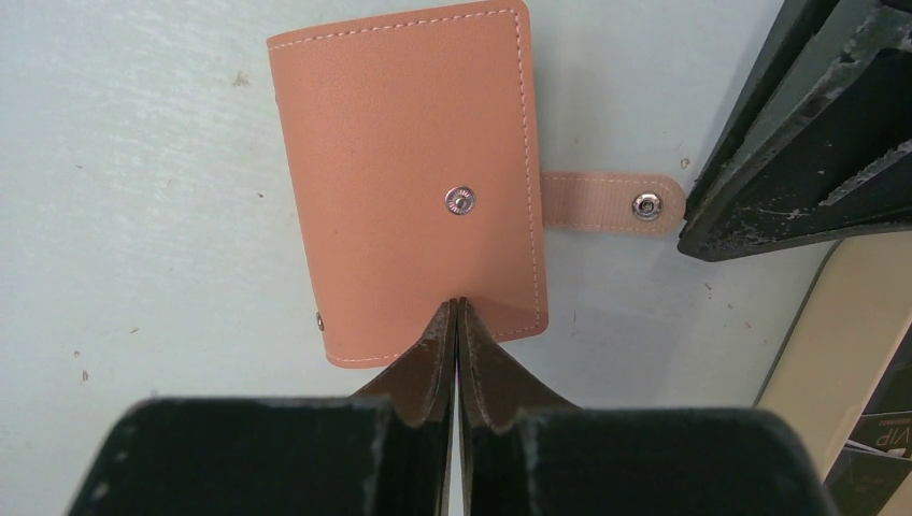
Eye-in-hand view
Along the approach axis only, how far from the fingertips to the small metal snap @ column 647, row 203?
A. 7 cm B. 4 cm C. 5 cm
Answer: B.
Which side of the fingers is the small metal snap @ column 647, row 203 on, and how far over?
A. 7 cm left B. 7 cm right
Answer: B.
